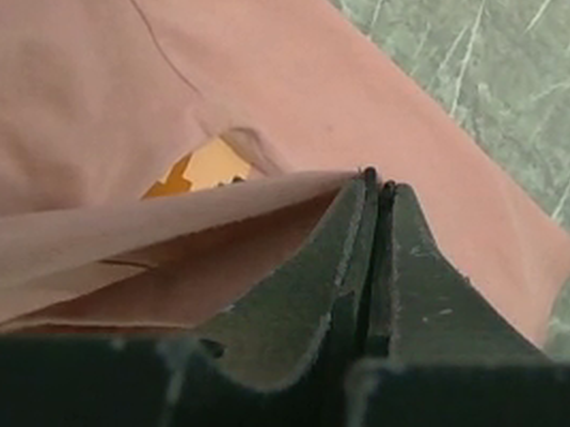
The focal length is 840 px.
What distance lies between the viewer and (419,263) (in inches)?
4.04

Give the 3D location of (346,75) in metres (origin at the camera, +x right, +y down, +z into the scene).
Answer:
(0.034, -0.075, 0.452)

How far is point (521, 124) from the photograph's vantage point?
23.72 inches

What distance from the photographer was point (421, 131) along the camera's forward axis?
507 mm

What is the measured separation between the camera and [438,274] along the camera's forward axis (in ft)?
0.326

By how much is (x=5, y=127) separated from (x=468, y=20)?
1.049 ft

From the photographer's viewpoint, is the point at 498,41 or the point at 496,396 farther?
the point at 498,41

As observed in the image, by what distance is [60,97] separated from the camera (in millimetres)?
337

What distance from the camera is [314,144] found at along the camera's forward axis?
1.455 feet

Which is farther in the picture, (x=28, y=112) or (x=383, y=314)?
(x=28, y=112)

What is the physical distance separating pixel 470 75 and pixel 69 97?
0.296m

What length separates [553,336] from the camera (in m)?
0.686

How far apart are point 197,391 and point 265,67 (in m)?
0.376

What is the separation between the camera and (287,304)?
3.63 inches

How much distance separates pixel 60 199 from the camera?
0.345 m

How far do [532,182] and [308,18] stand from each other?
0.914 ft

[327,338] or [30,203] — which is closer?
[327,338]

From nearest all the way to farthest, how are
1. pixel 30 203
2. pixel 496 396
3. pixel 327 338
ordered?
pixel 496 396 → pixel 327 338 → pixel 30 203

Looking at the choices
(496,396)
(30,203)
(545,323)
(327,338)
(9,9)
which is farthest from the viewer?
(545,323)

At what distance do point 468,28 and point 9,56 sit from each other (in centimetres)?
31.5

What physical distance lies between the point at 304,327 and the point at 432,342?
0.043 feet

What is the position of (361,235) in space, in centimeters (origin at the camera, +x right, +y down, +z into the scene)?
(1.1, 0.3, 11.4)

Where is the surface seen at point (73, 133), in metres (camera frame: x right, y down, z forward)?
(-0.082, -0.032, 0.342)
